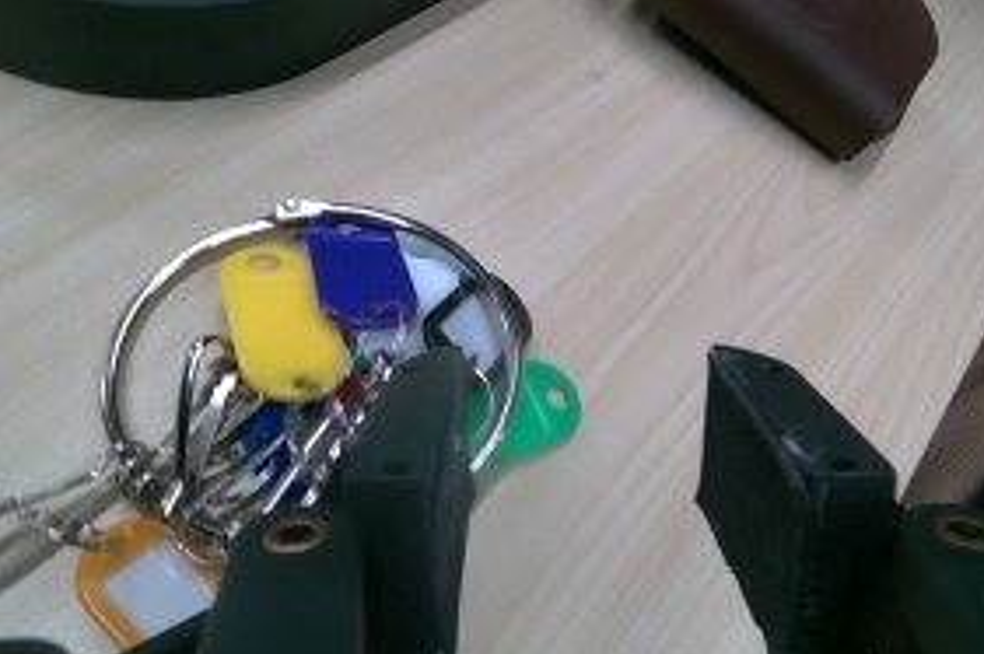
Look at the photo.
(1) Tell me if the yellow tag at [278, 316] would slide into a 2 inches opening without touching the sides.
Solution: Yes.
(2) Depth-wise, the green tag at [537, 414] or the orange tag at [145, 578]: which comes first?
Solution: The orange tag.
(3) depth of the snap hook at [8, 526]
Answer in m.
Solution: Roughly 0.144 metres.
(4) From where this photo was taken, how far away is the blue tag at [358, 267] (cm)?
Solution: Roughly 17.2 centimetres.
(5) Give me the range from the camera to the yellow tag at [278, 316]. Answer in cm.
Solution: Roughly 15.8 centimetres.
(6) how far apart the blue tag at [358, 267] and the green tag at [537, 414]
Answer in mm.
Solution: Roughly 53 millimetres.
